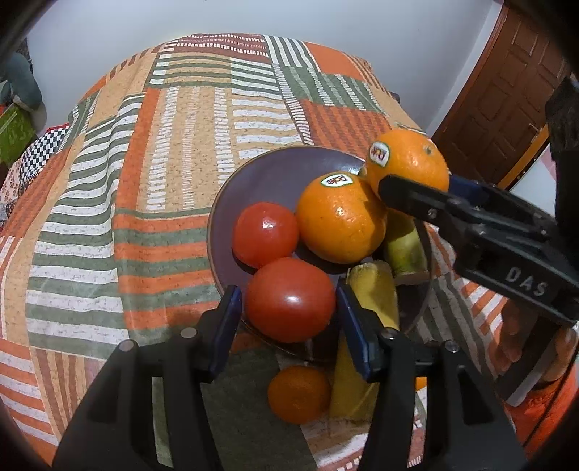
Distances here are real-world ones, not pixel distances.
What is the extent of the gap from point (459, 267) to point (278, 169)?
0.166 metres

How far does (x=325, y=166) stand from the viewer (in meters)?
0.209

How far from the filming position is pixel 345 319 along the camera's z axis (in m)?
0.094

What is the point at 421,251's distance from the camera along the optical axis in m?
0.152

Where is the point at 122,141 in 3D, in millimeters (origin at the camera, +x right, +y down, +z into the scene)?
(-171, -94, 163)

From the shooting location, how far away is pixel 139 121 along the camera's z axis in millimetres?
181

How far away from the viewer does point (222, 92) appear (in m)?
0.243

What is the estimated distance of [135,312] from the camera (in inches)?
4.50

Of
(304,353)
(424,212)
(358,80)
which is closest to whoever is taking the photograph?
(424,212)

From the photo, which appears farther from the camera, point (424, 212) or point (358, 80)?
point (358, 80)

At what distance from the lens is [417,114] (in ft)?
5.063

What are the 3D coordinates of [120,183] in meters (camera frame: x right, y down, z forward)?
(-0.145, -0.043, 0.145)

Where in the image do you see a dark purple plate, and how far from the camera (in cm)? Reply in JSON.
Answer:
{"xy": [263, 174], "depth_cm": 19.0}

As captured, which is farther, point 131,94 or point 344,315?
point 131,94

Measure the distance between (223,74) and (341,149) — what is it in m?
0.207

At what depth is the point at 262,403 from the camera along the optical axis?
110 mm

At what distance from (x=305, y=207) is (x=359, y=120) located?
0.256 m

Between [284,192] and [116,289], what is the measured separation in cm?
16.1

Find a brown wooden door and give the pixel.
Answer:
(499,101)

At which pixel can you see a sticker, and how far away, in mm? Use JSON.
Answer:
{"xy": [337, 180], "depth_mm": 142}
